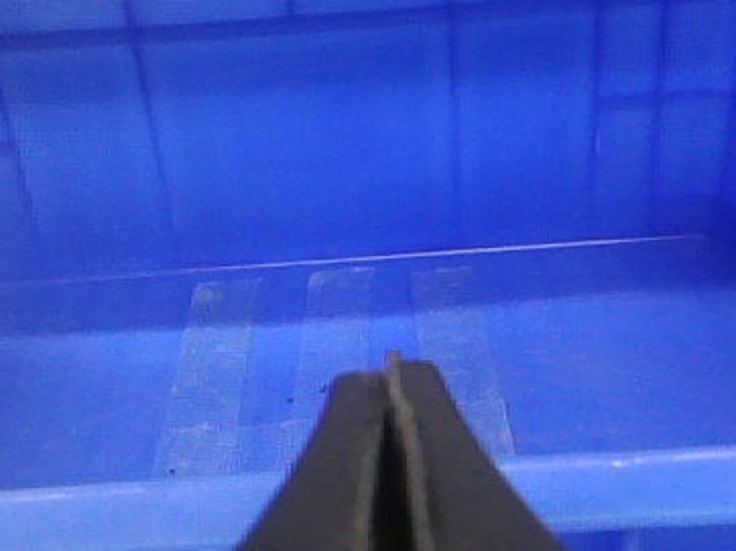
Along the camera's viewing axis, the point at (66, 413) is 403 millimeters out.
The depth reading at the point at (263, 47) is 415 millimeters.
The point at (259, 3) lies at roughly 405 millimeters from the camera.
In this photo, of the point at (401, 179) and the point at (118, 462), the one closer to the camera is the point at (118, 462).
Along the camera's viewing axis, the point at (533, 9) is 408 millimeters out.
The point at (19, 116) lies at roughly 432 millimeters from the camera.
